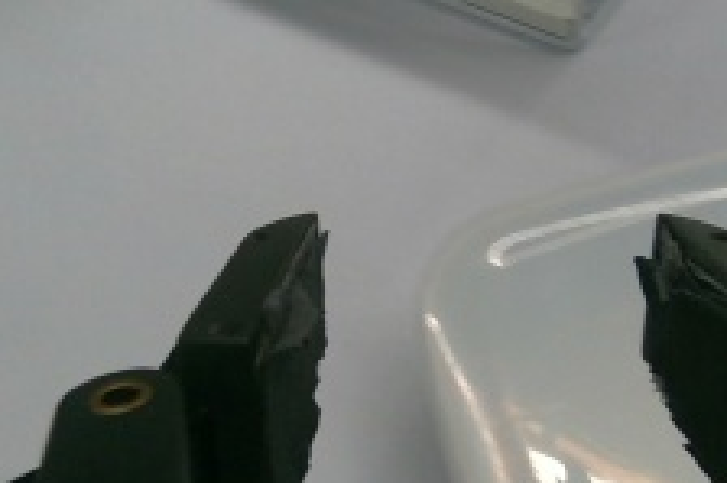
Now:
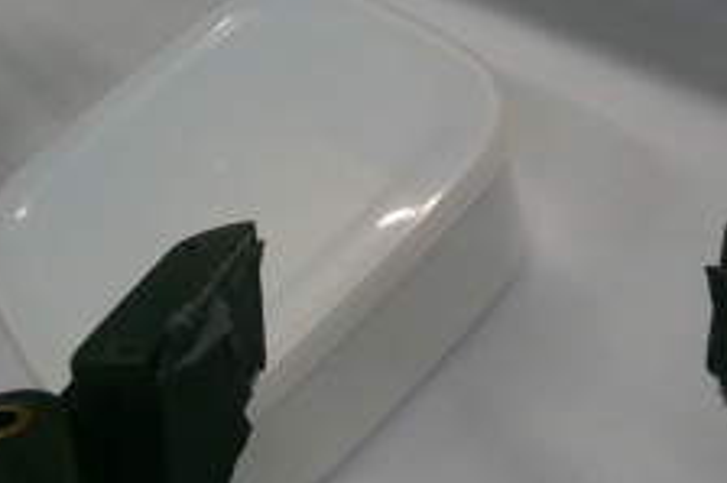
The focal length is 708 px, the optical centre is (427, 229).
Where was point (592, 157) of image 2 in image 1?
[219, 69]
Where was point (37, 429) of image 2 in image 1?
on the gripper
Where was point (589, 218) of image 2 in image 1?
[211, 108]
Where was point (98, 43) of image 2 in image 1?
out of view
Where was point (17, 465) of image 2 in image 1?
on the gripper
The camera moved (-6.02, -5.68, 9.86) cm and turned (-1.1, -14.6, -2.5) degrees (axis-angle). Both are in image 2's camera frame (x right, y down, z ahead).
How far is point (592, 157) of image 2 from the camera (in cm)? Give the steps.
Match in image 1: (219, 69)
Lens distortion: small
Corrected for the turn = (219, 69) rotated by (1.1, 14.6, 2.5) degrees = (412, 56)
Disparity in x = 412 - 592 = -180 px
Pixels from centre = 412 - 427 = -15 px
Depth = (focal length * move right - pixels from centre * move ahead) / disparity = (708 * (-6.02) - (-15) * 9.86) / (-180) = (-4262.16 - (-147.9)) / (-180) = -4114.26 / (-180) = 22.9 cm
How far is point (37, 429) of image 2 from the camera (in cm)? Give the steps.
Match in image 1: it moves with the camera, so can't triangulate
Depth by eye ~ 6.3 cm
